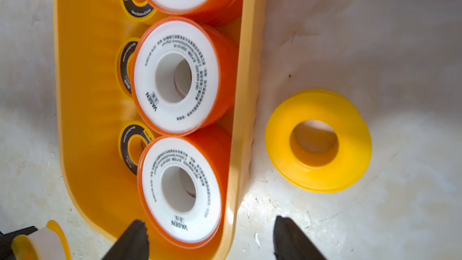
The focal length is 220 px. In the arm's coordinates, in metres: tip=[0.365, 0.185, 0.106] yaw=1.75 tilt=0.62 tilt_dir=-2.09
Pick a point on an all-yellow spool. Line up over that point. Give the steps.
All-yellow spool: pixel (321, 172)
Going straight down, the gripper lands at: (236, 204)
Error right in the image ≈ 0.038 m
Error up in the image ≈ 0.009 m
Image right, in the arm's axes = (cos(yaw), sin(yaw)) = (cos(1.75), sin(1.75)) = (-0.178, 0.984)
Image up, in the arm's axes = (-sin(yaw), cos(yaw)) = (-0.984, -0.178)
Move = error right × image right + error up × image up = 0.038 × (-0.178, 0.984) + 0.009 × (-0.984, -0.178) = (-0.016, 0.036) m
Target = tip + move = (0.365, 0.185) + (-0.016, 0.036) = (0.349, 0.221) m
Length of the move = √((-0.016)² + 0.036²) = 0.039 m
Lined up to begin with (within 0.02 m)? 0.039 ≥ 0.02, so no
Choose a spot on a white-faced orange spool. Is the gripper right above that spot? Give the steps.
White-faced orange spool: pixel (173, 46)
Going straight down, the gripper lands at: (236, 204)
Error right in the image ≈ -0.051 m
Error up in the image ≈ 0.082 m
Image right, in the arm's axes = (cos(yaw), sin(yaw)) = (cos(1.75), sin(1.75)) = (-0.178, 0.984)
Image up, in the arm's axes = (-sin(yaw), cos(yaw)) = (-0.984, -0.178)
Move = error right × image right + error up × image up = -0.051 × (-0.178, 0.984) + 0.082 × (-0.984, -0.178) = (-0.072, -0.065) m
Target = tip + move = (0.365, 0.185) + (-0.072, -0.065) = (0.293, 0.120) m
Length of the move = √((-0.072)² + (-0.065)²) = 0.097 m
Lined up (within 0.02 m)? 0.097 ≥ 0.02, so no
